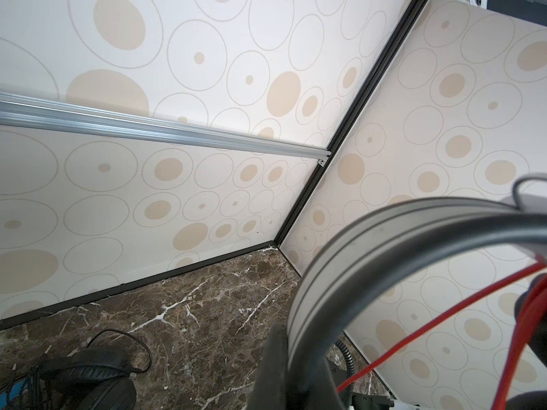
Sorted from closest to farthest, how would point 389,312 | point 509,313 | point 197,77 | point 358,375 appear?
1. point 358,375
2. point 197,77
3. point 509,313
4. point 389,312

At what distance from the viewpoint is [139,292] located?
2.044 feet

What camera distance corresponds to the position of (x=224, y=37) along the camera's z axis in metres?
0.41

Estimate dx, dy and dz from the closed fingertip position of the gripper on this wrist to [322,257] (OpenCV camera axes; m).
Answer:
(0.010, -0.034, -0.016)

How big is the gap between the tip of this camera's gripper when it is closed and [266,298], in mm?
722

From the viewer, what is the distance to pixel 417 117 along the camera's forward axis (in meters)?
0.65

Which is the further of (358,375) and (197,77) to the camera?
(197,77)

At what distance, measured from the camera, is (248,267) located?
2.751 feet

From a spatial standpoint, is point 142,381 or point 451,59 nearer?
point 142,381

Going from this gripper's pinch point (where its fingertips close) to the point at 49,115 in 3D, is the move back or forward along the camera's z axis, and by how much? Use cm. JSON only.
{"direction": "forward", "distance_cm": 23.2}

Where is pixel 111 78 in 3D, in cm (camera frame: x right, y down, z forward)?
(-23.7, -17.6, 36.0)

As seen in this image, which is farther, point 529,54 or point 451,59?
point 451,59

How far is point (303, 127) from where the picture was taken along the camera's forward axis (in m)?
0.69

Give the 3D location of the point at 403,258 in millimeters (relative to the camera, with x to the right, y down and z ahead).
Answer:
(32, 12, 55)

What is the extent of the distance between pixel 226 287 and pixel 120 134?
50.9 centimetres

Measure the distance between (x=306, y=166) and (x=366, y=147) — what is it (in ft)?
0.71

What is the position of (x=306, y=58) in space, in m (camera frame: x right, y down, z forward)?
(0.081, -0.324, 0.538)

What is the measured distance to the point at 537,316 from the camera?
0.319ft

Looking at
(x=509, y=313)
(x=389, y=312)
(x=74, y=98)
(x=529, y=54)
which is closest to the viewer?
(x=74, y=98)

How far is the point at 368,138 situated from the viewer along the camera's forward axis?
2.490ft

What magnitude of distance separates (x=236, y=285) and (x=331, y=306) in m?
0.75

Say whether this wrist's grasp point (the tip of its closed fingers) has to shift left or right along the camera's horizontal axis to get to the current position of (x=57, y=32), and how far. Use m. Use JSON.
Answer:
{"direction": "left", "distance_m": 0.269}

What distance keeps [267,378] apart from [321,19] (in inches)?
24.24

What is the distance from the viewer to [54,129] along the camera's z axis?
0.34m

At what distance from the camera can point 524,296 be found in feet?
0.35

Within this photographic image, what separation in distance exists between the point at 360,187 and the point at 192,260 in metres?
0.61

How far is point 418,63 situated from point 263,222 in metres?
0.70
